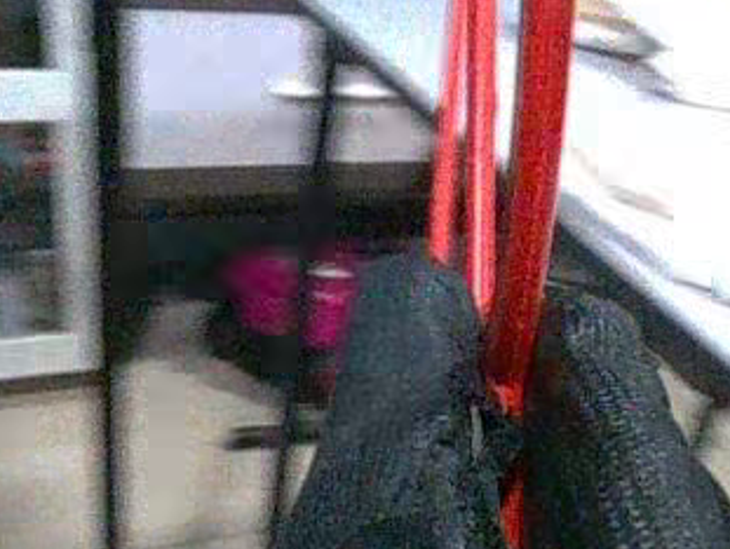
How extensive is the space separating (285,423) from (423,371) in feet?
3.030

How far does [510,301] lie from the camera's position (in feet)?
0.264

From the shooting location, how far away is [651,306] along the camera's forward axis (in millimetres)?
382

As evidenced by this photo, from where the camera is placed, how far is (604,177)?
431 mm

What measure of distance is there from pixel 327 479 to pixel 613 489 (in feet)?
0.065

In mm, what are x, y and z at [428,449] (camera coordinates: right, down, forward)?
(4, 12, 66)

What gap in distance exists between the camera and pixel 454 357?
7.6 centimetres

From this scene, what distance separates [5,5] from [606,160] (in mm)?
868

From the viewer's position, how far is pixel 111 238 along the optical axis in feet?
2.453

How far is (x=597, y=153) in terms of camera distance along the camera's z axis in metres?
0.462

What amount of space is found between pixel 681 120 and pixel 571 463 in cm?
49.9

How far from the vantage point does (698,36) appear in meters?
0.595

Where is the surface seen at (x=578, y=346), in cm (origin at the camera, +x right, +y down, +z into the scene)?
(1.8, 0.6, 7.8)

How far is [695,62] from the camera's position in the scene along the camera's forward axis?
579 mm

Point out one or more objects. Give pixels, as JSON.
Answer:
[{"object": "red hanger", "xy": [508, 50]}]
